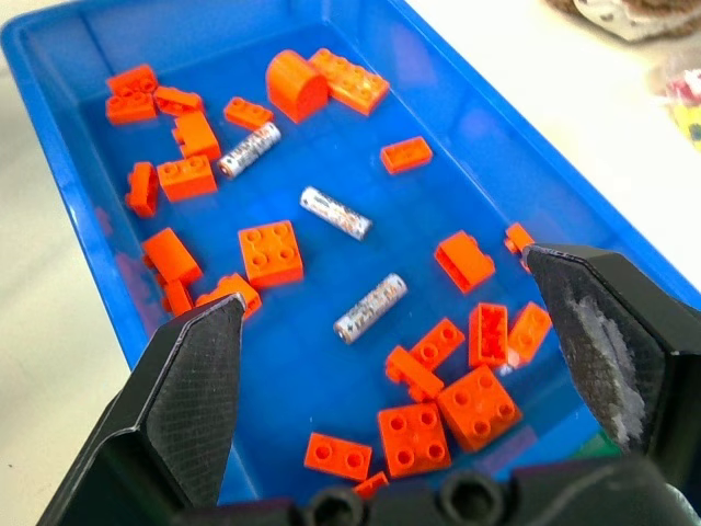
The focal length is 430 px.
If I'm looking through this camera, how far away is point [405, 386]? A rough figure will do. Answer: Around 22 centimeters.
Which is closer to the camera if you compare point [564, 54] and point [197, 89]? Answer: That's point [197, 89].
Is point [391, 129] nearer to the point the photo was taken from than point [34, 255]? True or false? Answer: False.
